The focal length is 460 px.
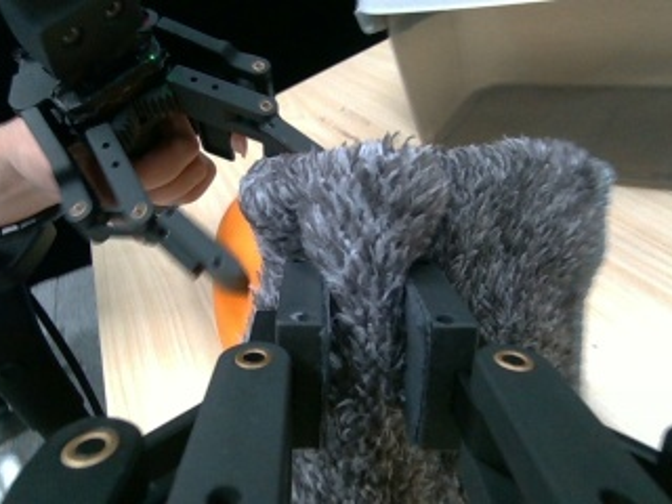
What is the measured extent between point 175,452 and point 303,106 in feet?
1.62

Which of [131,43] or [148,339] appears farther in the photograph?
[148,339]

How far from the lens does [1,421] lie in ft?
4.01

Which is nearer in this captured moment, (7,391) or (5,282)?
(5,282)

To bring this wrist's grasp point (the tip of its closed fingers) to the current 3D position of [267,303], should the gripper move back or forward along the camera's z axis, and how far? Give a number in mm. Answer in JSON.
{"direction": "back", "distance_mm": 20}

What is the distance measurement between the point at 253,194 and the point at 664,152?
314 mm

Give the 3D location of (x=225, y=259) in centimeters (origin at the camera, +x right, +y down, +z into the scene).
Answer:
(-4.0, 0.3, 16.5)

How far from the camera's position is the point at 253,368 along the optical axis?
0.06 metres

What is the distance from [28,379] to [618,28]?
59.8 cm

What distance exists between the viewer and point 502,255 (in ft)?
0.33

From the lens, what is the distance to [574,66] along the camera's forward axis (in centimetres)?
36.0

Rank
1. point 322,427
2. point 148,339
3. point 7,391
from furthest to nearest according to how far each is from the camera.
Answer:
point 7,391 > point 148,339 > point 322,427

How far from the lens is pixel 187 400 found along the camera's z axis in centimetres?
26.3

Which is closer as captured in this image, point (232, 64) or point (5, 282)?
point (232, 64)

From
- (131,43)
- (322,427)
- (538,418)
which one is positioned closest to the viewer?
(538,418)

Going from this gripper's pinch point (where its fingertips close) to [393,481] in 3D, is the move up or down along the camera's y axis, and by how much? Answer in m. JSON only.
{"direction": "down", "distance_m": 0.038}

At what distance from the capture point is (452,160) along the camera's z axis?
0.317 ft

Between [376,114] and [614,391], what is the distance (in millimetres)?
326

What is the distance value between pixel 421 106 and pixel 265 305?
11.91 inches

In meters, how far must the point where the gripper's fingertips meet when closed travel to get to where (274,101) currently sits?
0.11

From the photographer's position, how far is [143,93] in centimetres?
19.6

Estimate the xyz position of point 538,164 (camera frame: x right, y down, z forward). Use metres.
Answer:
(0.044, -0.019, 0.101)

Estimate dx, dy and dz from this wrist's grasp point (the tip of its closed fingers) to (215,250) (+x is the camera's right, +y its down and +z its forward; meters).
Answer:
(-0.047, -0.007, 0.053)

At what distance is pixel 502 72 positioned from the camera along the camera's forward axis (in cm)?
39.4

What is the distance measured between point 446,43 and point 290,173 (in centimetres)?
34.1

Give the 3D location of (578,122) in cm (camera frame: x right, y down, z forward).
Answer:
(17.9, -9.6, 34.6)

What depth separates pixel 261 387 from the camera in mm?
61
